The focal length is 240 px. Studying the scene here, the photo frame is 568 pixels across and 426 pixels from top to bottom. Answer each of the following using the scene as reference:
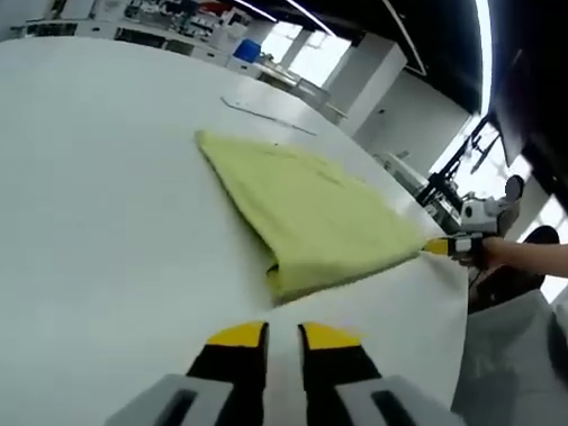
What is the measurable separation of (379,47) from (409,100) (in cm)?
142.6

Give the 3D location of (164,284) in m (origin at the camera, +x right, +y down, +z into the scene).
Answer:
(-0.065, 0.039, 0.114)

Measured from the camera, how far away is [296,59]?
18.441 feet

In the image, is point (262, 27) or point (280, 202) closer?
point (280, 202)

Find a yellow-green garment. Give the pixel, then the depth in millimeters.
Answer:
(315, 213), 263 millimeters

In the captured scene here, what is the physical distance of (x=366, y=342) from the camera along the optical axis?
158 millimetres

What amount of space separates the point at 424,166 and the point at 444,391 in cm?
509.1

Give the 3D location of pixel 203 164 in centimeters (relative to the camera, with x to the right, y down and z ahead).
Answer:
(-8.0, -4.8, 22.2)

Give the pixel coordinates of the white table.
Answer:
(68, 217)

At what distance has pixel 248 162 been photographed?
26.5 centimetres

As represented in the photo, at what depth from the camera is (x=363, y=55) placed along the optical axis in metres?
3.735

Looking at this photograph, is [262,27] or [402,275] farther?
[262,27]

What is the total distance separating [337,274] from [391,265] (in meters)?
0.126

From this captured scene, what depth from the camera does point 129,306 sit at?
93 mm

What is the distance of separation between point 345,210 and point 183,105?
0.948ft

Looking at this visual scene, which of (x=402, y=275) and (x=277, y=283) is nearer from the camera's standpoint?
(x=277, y=283)

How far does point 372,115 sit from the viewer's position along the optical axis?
16.029 ft

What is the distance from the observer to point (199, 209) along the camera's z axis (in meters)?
0.173

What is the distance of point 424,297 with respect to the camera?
0.270m
